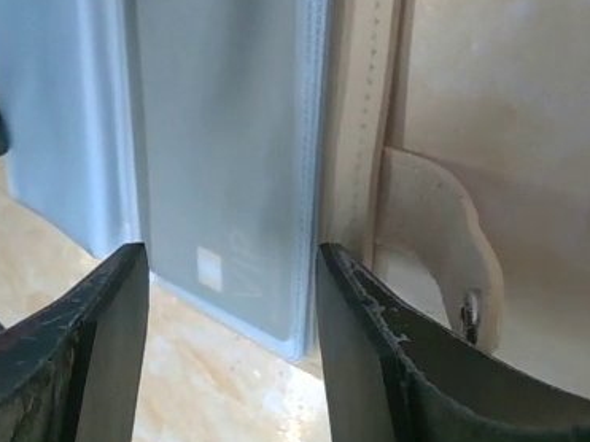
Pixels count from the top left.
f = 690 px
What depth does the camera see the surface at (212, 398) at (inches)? ~8.4 in
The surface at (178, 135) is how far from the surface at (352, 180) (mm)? ~50 mm
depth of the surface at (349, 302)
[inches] ~4.3 in
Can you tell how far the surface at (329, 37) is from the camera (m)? ~0.135 m
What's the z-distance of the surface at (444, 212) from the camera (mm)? ~136 mm
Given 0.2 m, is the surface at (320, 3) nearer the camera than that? yep
